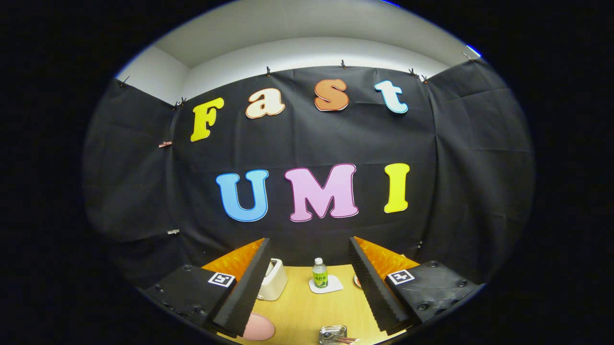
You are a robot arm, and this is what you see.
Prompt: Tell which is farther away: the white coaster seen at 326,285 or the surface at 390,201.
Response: The surface at 390,201 sits farther back.

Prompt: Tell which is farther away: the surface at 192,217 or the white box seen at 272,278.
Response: The surface at 192,217 sits farther back.

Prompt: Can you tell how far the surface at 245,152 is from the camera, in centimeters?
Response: Approximately 77.5 cm.

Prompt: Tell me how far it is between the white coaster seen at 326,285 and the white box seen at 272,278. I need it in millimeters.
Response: It comes to 249 mm.

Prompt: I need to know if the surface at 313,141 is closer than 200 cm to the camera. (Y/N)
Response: Y.

